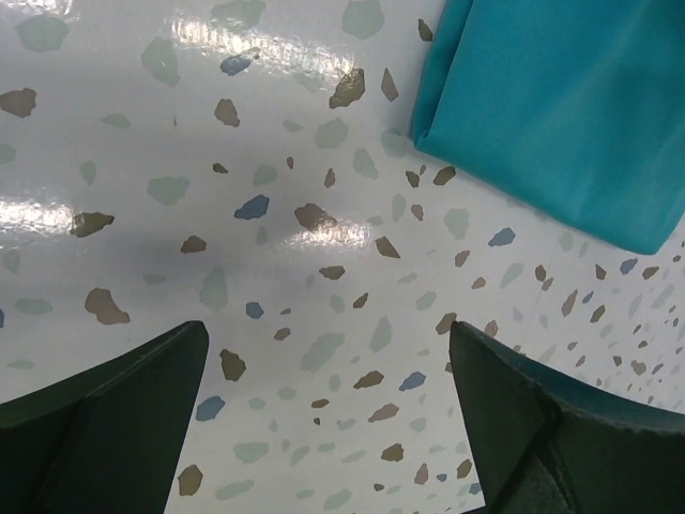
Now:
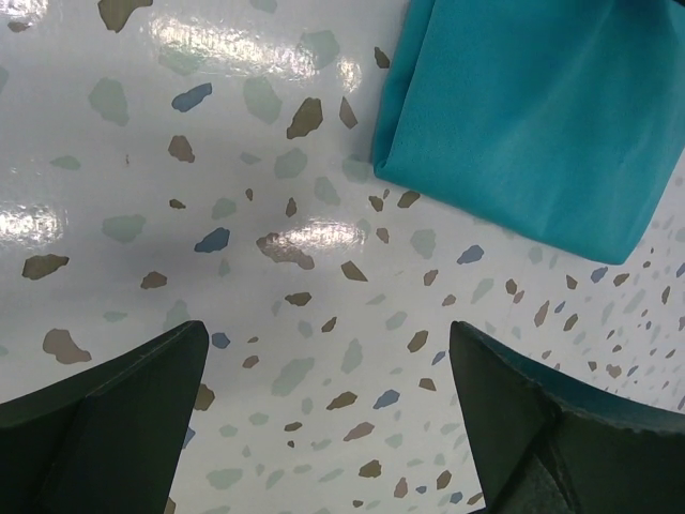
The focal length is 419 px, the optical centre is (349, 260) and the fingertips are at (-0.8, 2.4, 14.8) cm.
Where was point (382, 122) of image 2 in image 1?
[423, 96]
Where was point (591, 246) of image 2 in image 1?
[623, 234]
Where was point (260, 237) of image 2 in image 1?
[298, 206]
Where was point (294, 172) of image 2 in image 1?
[335, 143]
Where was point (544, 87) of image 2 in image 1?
[586, 65]
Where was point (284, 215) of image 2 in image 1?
[322, 186]
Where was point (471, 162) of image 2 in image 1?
[509, 140]
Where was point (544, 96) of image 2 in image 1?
[585, 73]
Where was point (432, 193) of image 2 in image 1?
[469, 171]
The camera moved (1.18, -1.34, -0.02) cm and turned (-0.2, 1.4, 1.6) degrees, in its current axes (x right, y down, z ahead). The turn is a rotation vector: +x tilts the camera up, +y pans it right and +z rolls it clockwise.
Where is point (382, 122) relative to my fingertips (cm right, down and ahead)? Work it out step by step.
Match in image 1: (423, 96)
Lens distortion: small
Corrected for the turn = (423, 96) rotated by (0.2, -1.4, -1.6) degrees = (408, 93)
Disparity in y = 93 - 122 = -29 px
Pixels from centre = 93 - 260 = -167 px
Depth = (focal length · move down - pixels from centre · move ahead) / disparity = (419 · (-1.34) - (-167) · (-0.02)) / (-29) = (-561.46 - 3.34) / (-29) = -564.8 / (-29) = 19.5 cm
Right of the camera = (x - centre x) · depth / focal length = (382 - 349) · 19.5 / 419 = 1.5 cm
Down from the camera = (y - centre y) · depth / focal length = (122 - 260) · 19.5 / 419 = -6.4 cm
Offset = (right, down, depth) - fingertips = (1.5, -6.4, 19.5) - (-0.8, 2.4, 14.8) = (2.3, -8.8, 4.7) cm
Would the fingertips close on that exact spot? no
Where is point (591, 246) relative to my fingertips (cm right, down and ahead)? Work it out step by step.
Match in image 1: (623, 234)
Lens distortion: small
Corrected for the turn = (623, 234) rotated by (0.2, -1.4, -1.6) degrees = (608, 226)
Disparity in y = 226 - 246 = -20 px
Pixels from centre = 226 - 260 = -34 px
Depth = (focal length · move down - pixels from centre · move ahead) / disparity = (419 · (-1.34) - (-34) · (-0.02)) / (-20) = (-561.46 - 0.68) / (-20) = -562.14 / (-20) = 28.1 cm
Right of the camera ≈ 16.4 cm
Down from the camera ≈ -0.9 cm
Offset = (right, down, depth) - fingertips = (16.4, -0.9, 28.1) - (-0.8, 2.4, 14.8) = (17.2, -3.3, 13.3) cm
Would the fingertips close on that exact spot? no
